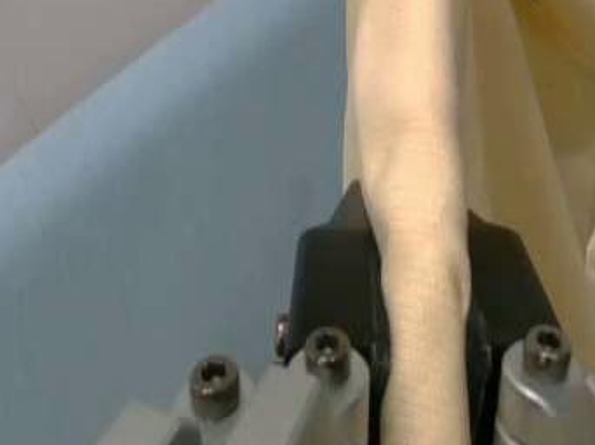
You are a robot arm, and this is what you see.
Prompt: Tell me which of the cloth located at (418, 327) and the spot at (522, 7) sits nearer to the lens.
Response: The cloth located at (418, 327)

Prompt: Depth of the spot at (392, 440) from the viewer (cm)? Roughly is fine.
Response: 10 cm

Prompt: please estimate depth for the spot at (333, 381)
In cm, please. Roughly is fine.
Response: 9 cm

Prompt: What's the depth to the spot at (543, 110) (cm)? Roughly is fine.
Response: 18 cm

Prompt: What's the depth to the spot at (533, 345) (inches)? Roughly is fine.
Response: 4 in

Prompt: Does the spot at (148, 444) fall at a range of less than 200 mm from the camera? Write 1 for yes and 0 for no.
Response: 1

